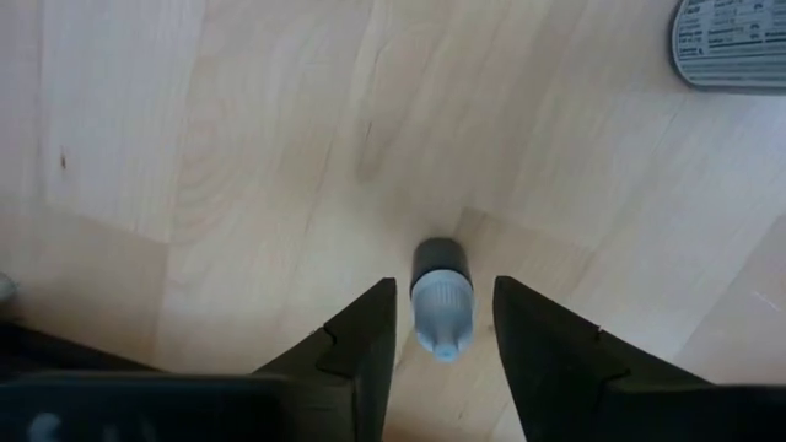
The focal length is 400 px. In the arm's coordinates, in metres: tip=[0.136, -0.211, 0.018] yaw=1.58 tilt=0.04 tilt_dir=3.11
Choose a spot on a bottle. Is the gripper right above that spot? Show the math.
Bottle: pixel (440, 287)
Going straight down, the gripper lands at: (433, 294)
Gap right in the image ≈ 0.002 m
Gap up in the image ≈ 0.003 m
Image right, in the arm's axes = (cos(yaw), sin(yaw)) = (cos(1.58), sin(1.58)) = (-0.009, 1.000)
Image up, in the arm's axes = (-sin(yaw), cos(yaw)) = (-1.000, -0.009)
Move = gap right * image right + gap up * image up = 0.002 * (-0.009, 1.000) + 0.003 * (-1.000, -0.009) = (-0.003, 0.002) m
Target = tip + move = (0.136, -0.211) + (-0.003, 0.002) = (0.133, -0.209) m
Length of the move = sqrt((-0.003)^2 + 0.002^2) = 0.004 m
Lined up (within 0.02 m)? 0.004 < 0.02, so yes
